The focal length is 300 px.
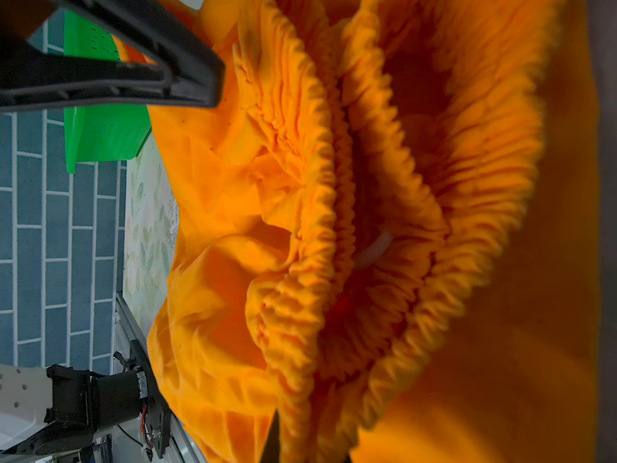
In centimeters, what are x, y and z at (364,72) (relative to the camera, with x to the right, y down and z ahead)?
(1.4, -3.7, 7.4)

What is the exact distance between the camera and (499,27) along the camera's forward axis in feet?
0.226

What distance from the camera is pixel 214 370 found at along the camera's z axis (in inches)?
4.98

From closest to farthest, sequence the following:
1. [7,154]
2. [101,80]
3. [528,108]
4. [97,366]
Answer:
[528,108] → [101,80] → [7,154] → [97,366]

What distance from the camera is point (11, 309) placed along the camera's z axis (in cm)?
54.5

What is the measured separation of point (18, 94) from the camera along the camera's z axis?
0.303 ft

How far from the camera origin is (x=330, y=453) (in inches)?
2.41

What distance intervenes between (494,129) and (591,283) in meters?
0.048

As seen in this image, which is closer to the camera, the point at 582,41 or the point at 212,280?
the point at 582,41

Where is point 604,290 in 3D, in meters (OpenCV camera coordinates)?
(0.080, 0.015, 0.082)

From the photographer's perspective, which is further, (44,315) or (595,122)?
(44,315)

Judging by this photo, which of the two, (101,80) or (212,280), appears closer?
(101,80)

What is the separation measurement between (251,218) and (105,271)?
2.085 ft

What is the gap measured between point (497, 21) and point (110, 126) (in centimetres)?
45.2

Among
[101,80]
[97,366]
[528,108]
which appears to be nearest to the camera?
[528,108]

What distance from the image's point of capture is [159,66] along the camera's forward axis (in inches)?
3.46

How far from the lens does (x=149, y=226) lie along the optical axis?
451 mm

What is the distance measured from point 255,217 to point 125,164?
0.614 m

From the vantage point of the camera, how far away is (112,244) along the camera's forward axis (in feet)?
2.096

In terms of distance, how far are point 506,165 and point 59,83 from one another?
5.08 inches

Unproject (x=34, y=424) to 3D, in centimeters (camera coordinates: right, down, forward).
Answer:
(-30.2, 19.8, 31.4)

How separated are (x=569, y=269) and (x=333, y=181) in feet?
0.219

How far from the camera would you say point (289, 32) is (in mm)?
80
